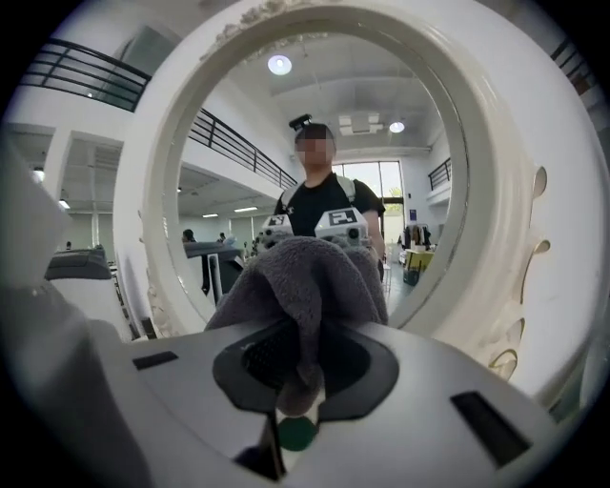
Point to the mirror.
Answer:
(496,190)

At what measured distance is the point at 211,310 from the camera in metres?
0.213

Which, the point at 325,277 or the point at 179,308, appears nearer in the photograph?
the point at 325,277

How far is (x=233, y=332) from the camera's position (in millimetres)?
67

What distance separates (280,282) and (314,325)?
37 mm

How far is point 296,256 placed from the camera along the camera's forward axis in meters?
0.097

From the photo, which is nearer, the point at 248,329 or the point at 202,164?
the point at 248,329

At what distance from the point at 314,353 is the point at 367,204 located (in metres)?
0.535

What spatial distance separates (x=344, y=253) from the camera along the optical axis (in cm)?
9.6

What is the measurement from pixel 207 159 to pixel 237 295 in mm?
3282

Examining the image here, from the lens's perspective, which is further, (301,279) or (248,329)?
(301,279)

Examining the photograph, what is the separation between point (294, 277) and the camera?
9.5 cm

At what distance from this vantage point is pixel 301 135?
0.541 metres

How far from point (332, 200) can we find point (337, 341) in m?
0.535

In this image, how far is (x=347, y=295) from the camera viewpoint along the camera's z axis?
9.2 centimetres

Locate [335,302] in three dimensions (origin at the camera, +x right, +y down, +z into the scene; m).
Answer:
(0.019, 0.042, 0.095)

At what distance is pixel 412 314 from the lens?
100mm

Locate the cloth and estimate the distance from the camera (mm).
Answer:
(300, 280), 95 mm

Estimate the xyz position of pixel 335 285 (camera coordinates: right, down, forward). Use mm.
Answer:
(19, 29, 94)
